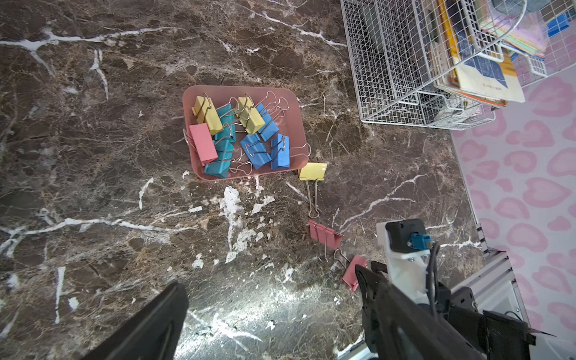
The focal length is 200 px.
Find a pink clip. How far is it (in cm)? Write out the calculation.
Location: (199, 130)
Opposite edges: (196, 124), (210, 161)
Apparent span = √((210 - 196)² + (161 - 124)²) = 40 px
Physical span ≈ 5.3 cm
Distance = focal length × physical span / apparent span = 200 × 5.3 / 40 = 26.5 cm
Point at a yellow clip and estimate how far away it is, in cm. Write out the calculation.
Location: (205, 109)
Opposite edges: (197, 96), (215, 133)
Apparent span = √((215 - 197)² + (133 - 96)²) = 41 px
Physical span ≈ 5.7 cm
Distance = focal length × physical span / apparent span = 200 × 5.7 / 41 = 27.8 cm
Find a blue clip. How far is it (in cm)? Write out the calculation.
Location: (250, 144)
Opposite edges: (246, 135), (263, 164)
Apparent span = √((263 - 246)² + (164 - 135)²) = 34 px
Physical span ≈ 5.2 cm
Distance = focal length × physical span / apparent span = 200 × 5.2 / 34 = 30.6 cm
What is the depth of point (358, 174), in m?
0.424
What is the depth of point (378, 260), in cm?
40.4
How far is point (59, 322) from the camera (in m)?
0.225
